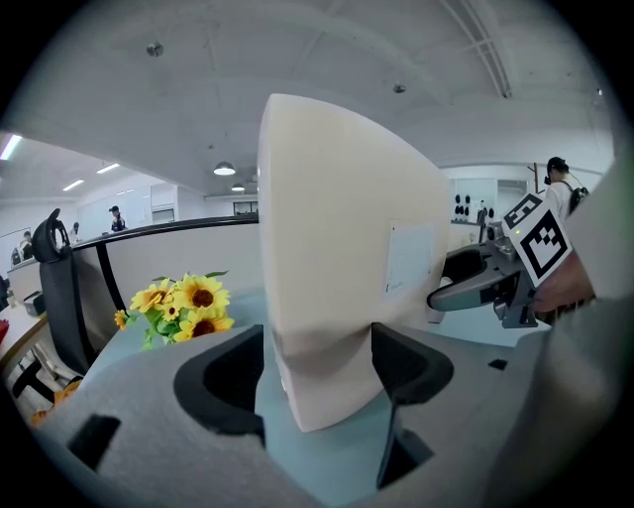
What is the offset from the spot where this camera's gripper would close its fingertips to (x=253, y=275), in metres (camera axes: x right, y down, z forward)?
(-0.235, 0.032, 0.398)

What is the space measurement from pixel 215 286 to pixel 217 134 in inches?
182.00

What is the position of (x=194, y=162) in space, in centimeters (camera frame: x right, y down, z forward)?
(-380.5, -280.0, 346.4)

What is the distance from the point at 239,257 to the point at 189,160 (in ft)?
17.043

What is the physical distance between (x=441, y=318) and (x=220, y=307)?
50.3 cm

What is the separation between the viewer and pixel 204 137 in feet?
8.826

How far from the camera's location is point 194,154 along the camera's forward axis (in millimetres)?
3126

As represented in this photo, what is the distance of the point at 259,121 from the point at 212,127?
1.154 meters

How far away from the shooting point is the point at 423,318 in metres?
0.166

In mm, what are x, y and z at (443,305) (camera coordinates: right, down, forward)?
(145, 61, 134)

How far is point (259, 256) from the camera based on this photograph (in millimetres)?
500

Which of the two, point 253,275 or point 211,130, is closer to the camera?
point 253,275

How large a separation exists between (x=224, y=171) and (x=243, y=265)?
3764mm

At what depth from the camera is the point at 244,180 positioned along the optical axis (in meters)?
5.481

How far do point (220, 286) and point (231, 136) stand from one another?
4.752m

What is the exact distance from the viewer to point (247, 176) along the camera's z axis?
17.879ft

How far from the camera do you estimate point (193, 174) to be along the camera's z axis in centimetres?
374.7

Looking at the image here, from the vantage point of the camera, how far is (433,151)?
7.691 ft

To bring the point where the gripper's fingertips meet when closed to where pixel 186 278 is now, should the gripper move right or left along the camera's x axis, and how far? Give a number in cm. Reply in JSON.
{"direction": "left", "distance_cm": 22.2}

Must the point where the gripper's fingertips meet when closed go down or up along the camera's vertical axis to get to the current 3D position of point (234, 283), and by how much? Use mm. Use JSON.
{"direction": "down", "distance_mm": 60}

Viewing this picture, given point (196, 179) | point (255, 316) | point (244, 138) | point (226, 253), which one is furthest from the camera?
point (196, 179)

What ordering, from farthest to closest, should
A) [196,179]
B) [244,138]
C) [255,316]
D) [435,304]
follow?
[196,179], [244,138], [255,316], [435,304]

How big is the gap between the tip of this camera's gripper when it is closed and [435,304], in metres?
0.136

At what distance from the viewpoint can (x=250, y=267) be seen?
1.631 feet

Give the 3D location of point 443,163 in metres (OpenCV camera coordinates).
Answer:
(2.646, -1.839, 2.257)

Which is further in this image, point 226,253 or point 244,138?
point 244,138

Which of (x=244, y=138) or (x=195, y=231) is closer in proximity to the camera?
(x=195, y=231)
